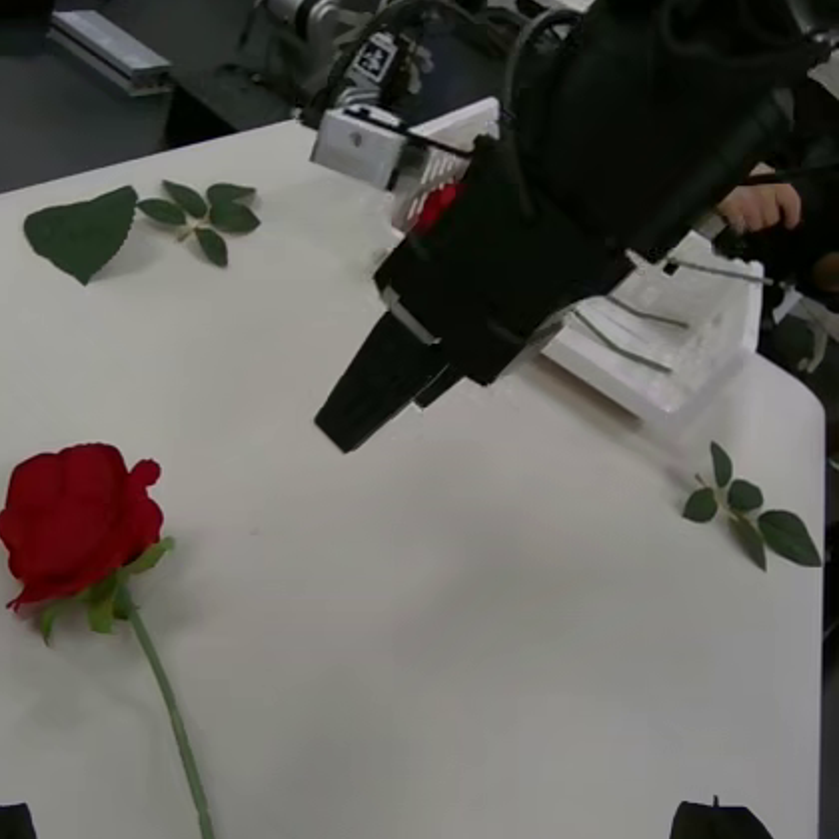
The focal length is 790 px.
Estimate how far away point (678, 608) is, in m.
0.581
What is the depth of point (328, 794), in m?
0.377
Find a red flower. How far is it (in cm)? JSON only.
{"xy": [68, 522], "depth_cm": 36.0}
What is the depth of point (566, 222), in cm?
27.9
